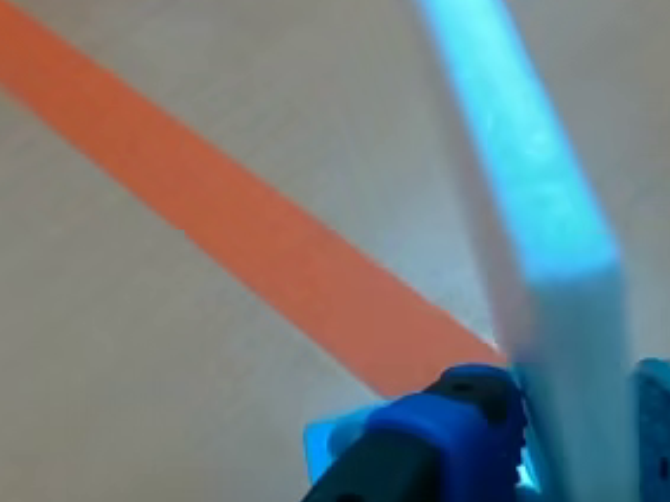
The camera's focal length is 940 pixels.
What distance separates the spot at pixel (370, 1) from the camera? About 22.4 cm.
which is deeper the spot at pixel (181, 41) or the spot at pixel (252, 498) The spot at pixel (181, 41).
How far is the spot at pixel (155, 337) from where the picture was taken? About 17.6 cm.
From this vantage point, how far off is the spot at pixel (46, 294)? About 19.0 cm.
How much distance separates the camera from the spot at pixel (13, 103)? About 23.1 cm.
